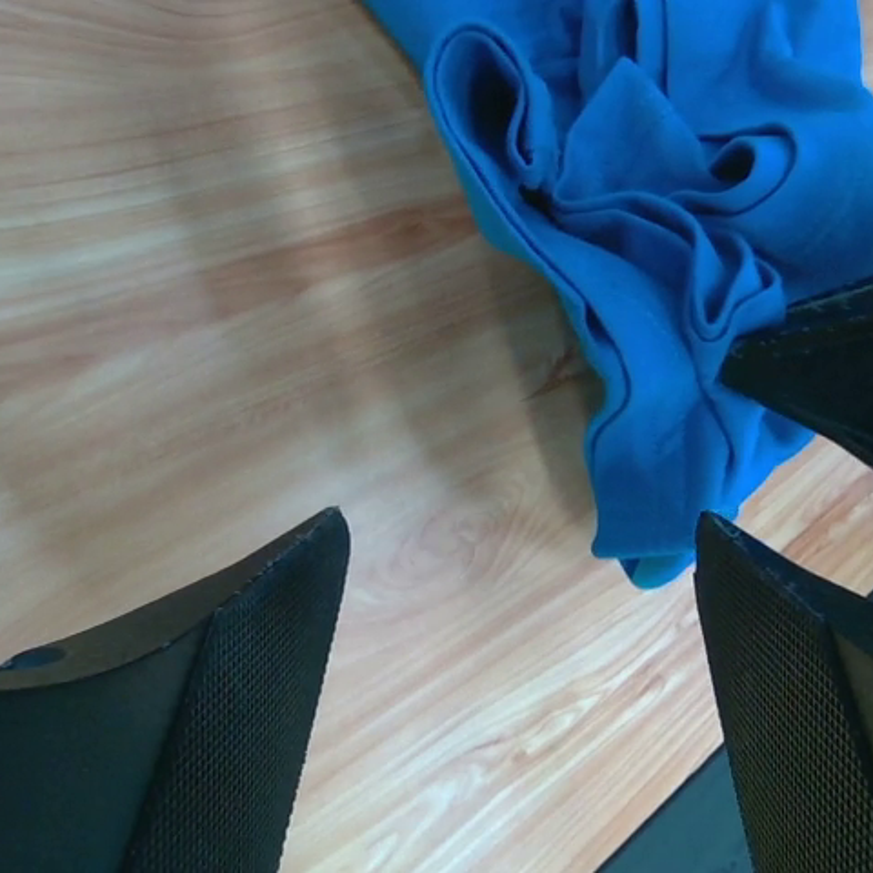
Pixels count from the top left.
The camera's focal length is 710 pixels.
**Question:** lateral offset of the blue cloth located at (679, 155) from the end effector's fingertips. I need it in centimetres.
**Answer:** 4.0 to the right

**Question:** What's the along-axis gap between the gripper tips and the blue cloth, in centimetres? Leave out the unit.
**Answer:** 8.9

